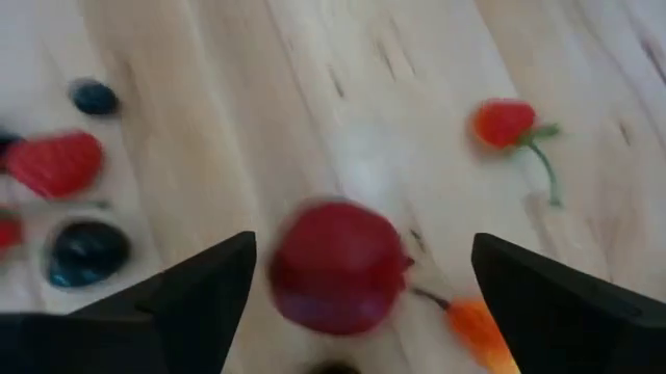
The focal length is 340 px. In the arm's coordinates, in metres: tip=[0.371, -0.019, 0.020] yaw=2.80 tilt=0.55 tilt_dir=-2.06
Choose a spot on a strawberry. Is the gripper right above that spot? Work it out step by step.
Strawberry: pixel (54, 162)
Spot straight below the gripper: (360, 245)
Error right in the image ~ -0.108 m
Error up in the image ~ 0.027 m
Image right, in the arm's axes = (cos(yaw), sin(yaw)) = (cos(2.80), sin(2.80)) = (-0.942, 0.335)
Image up, in the arm's axes = (-sin(yaw), cos(yaw)) = (-0.335, -0.942)
Move = error right * image right + error up * image up = -0.108 * (-0.942, 0.335) + 0.027 * (-0.335, -0.942) = (0.093, -0.062) m
New position = tip + move = (0.371, -0.019) + (0.093, -0.062) = (0.464, -0.081) m
Distance to move = sqrt(0.093**2 + (-0.062)**2) = 0.112 m
Lined up (within 0.02 m)? 0.112 >= 0.02, so no
